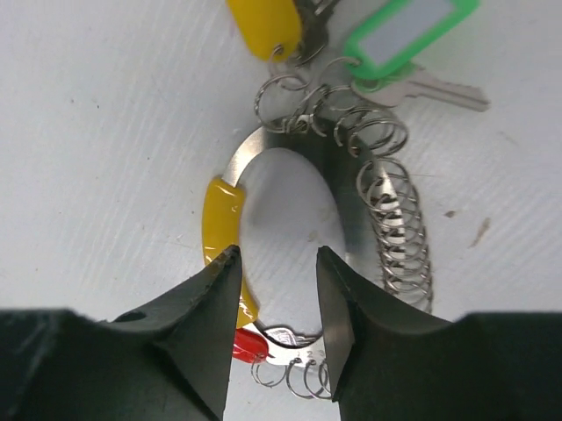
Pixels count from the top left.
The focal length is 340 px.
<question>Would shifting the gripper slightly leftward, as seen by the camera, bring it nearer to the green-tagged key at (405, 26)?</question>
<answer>No.</answer>
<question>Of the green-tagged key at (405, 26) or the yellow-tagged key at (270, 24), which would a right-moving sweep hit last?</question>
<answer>The green-tagged key.</answer>
